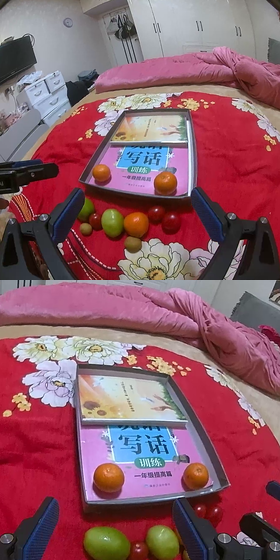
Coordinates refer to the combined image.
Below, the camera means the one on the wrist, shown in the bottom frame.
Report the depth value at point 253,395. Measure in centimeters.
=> 67.6 cm
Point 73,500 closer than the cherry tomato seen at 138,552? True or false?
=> false
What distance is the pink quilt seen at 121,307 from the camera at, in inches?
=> 27.1 in
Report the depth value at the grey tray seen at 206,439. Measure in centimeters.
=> 33.9 cm
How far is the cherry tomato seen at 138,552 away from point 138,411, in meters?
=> 0.238 m
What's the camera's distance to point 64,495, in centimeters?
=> 21.2 cm
